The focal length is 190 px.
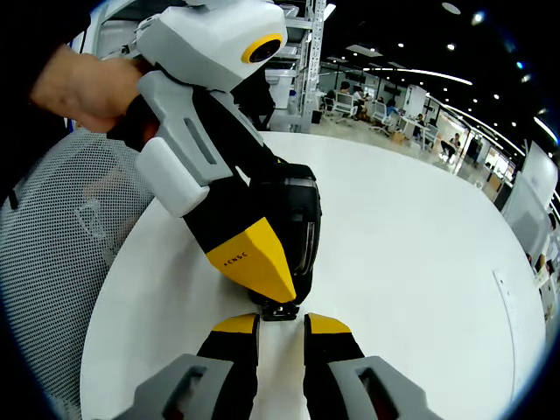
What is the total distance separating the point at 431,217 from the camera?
245 millimetres

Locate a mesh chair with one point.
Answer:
[61, 263]

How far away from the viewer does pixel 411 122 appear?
3.19 metres

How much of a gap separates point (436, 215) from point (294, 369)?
330 mm

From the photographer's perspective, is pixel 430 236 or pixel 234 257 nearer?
pixel 234 257

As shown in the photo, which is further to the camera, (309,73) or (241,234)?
(309,73)

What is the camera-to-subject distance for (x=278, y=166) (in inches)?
4.63

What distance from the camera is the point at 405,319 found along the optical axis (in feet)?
0.41

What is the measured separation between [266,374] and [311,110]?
1006 millimetres

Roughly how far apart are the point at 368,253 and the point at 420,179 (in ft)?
1.08

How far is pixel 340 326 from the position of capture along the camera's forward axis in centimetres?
8.3

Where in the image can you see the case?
(288,219)

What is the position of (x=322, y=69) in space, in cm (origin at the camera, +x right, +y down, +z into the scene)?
(110.9, -431.3, 377.4)

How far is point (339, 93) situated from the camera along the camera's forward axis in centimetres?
370.3

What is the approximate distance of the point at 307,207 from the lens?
97 millimetres

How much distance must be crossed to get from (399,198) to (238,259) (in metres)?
0.30

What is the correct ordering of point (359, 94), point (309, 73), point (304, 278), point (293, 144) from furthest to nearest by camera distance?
1. point (359, 94)
2. point (309, 73)
3. point (293, 144)
4. point (304, 278)

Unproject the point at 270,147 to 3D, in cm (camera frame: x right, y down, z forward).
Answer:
(-2.6, -16.4, 37.5)

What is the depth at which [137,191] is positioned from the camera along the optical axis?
20.9 cm
